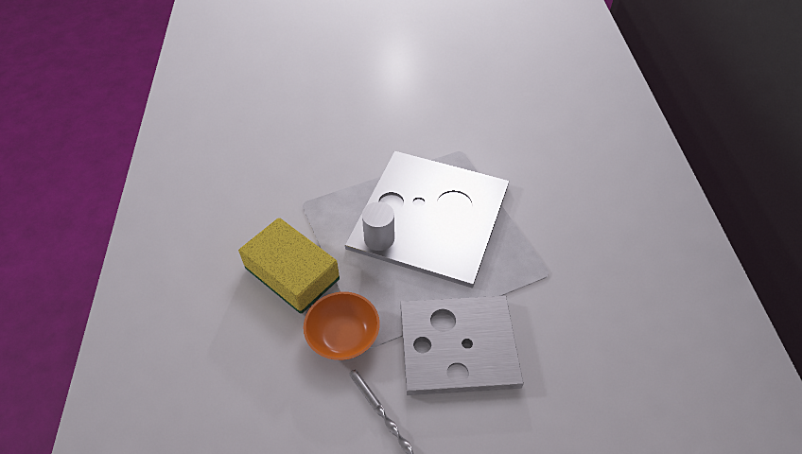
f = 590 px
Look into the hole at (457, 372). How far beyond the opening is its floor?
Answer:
0.4 cm
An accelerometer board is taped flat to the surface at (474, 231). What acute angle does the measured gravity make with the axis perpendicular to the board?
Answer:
0 deg
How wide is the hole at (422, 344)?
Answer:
2.1 cm
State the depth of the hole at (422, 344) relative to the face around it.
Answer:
1.1 cm
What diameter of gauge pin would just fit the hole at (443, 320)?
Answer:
3.0 cm
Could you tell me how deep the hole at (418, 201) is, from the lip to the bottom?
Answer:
0.5 cm
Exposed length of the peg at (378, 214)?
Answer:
5.0 cm
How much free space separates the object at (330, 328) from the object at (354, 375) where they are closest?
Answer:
1.4 cm
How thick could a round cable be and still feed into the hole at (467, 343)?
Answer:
1.3 cm
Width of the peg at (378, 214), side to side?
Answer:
4.0 cm
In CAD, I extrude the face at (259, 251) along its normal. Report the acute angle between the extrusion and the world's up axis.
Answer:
0 deg
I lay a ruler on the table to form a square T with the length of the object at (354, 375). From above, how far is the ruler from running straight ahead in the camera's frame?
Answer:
54 deg
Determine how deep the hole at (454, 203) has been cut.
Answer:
0.4 cm
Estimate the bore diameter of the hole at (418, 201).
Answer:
1.7 cm
